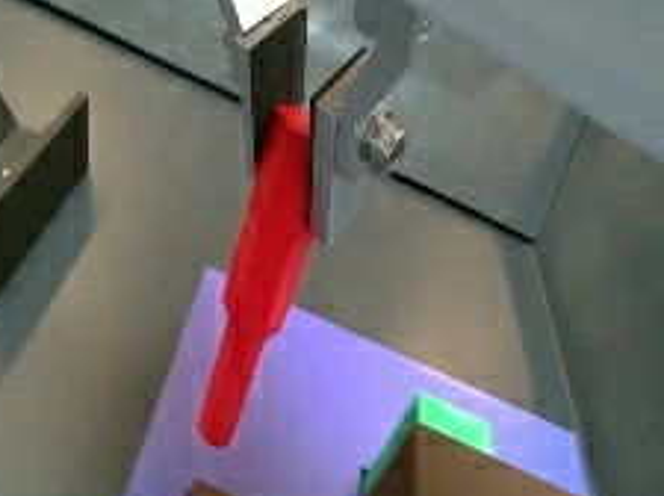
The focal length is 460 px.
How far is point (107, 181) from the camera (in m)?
0.36
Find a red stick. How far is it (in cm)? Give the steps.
Location: (275, 243)
Opposite edges: (232, 270), (292, 286)
Size in the image = sqrt((292 - 232)^2 + (286 - 270)^2) = 62 px
True size ≈ 2.1 cm
Depth = focal length * true size / size in the image = 460 * 2.1 / 62 = 15.6 cm
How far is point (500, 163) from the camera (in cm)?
47.3
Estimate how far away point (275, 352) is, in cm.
24.3
